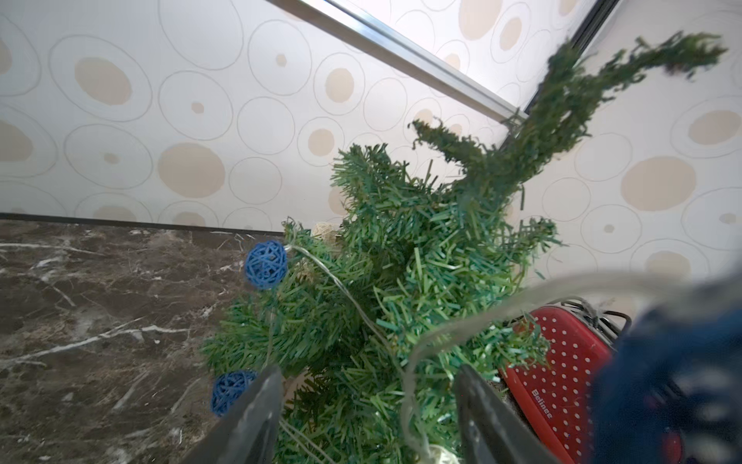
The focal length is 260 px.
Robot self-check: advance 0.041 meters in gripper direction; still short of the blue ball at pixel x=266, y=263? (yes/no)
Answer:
Yes.
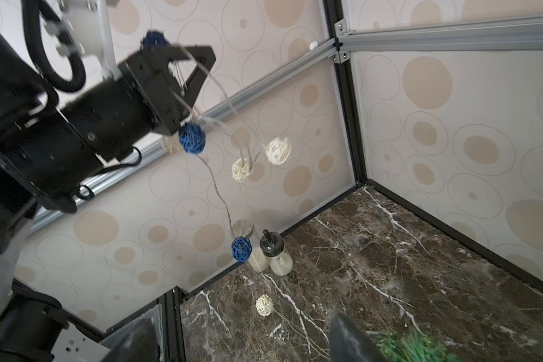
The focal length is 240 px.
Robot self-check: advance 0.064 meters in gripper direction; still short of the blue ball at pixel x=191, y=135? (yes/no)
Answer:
Yes.
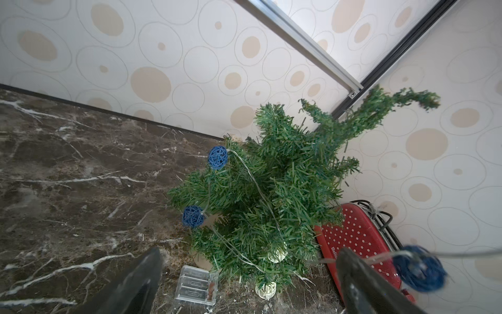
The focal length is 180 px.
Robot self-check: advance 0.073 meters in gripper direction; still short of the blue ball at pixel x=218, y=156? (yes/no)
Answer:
Yes.
